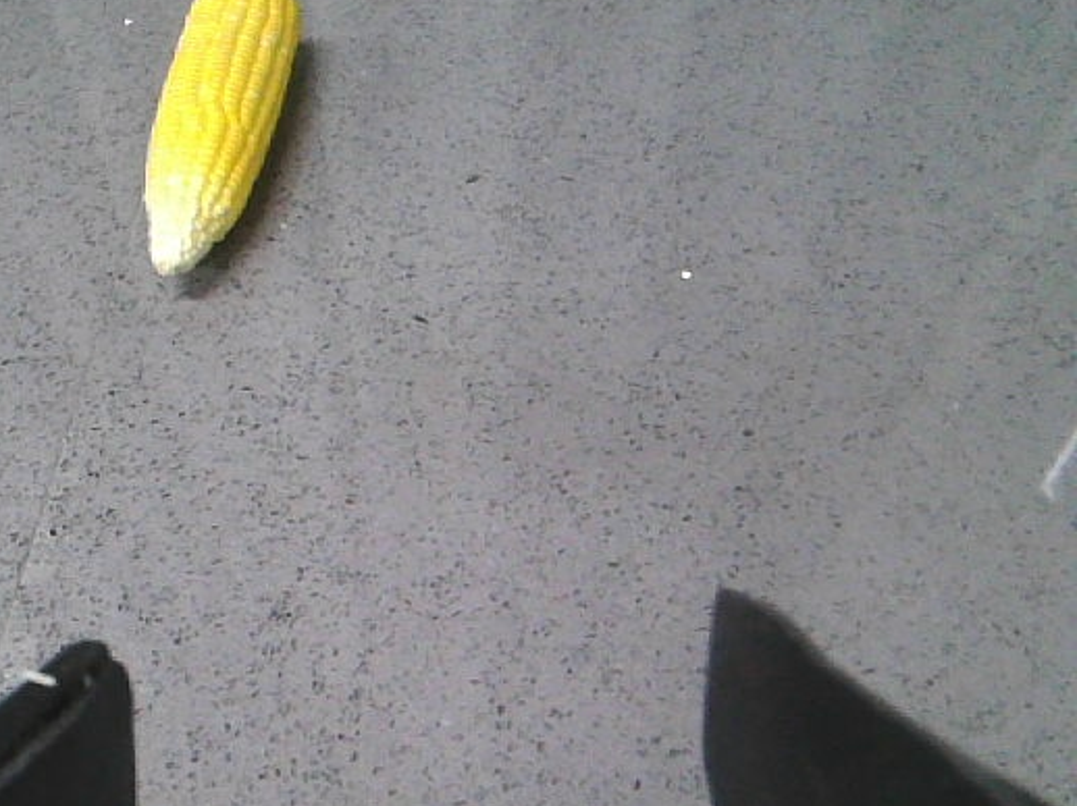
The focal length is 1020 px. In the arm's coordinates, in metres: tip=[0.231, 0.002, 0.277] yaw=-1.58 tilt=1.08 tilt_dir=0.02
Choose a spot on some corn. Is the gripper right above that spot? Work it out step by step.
Corn: pixel (225, 88)
Where the gripper would land: below the picture
Error right in the picture ≈ -0.083 m
Error up in the picture ≈ 0.331 m
Picture right, in the arm's axes = (cos(yaw), sin(yaw)) = (cos(-1.58), sin(-1.58)) = (-0.009, -1.000)
Picture up, in the arm's axes = (-sin(yaw), cos(yaw)) = (1.000, -0.009)
Move = error right × picture right + error up × picture up = -0.083 × (-0.009, -1.000) + 0.331 × (1.000, -0.009) = (0.332, 0.080) m
Target = tip + move = (0.231, 0.002) + (0.332, 0.080) = (0.563, 0.082) m
Length of the move = √(0.332² + 0.080²) = 0.342 m
Lined up (within 0.02 m)? 0.342 ≥ 0.02, so no
